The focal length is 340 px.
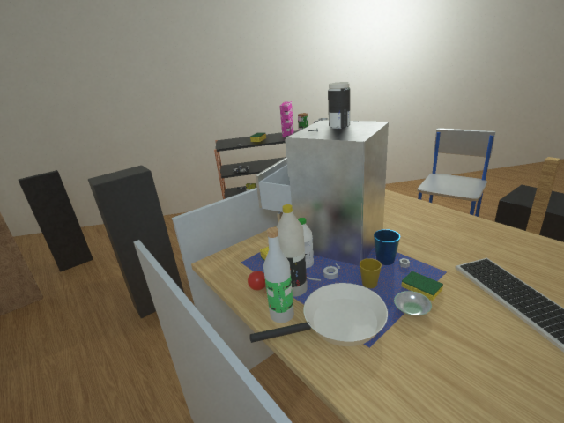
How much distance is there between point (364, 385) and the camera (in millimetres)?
805

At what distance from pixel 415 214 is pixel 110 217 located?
1.659m

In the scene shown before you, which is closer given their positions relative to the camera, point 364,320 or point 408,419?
point 408,419

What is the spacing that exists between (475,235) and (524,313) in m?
0.454

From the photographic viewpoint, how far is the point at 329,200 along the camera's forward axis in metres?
1.179

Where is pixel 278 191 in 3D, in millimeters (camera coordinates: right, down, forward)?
(-12, -77, 1295)

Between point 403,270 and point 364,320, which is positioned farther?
point 403,270

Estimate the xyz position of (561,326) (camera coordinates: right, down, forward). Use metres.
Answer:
(0.742, 0.305, 0.889)

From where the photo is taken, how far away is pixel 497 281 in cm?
106.7

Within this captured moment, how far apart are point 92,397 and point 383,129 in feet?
6.370

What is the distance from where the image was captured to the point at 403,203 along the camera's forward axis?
1.665 meters

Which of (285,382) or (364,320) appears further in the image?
(285,382)

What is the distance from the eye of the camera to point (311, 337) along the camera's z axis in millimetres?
953

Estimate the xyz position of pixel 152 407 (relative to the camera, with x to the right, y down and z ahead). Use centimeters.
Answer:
(-64.7, 98.3, 168.0)

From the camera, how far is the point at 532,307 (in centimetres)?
95.5

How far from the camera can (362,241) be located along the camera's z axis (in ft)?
3.885

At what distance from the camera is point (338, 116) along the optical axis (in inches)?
46.60

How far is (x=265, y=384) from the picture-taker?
1740 millimetres

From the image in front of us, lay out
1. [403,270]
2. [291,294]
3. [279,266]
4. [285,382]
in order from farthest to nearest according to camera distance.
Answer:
[285,382] → [403,270] → [291,294] → [279,266]

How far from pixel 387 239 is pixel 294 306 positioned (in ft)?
1.451

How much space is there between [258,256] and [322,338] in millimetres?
487

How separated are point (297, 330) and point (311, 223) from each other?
1.466 ft

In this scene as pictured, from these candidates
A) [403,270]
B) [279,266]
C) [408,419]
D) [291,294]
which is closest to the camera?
[408,419]
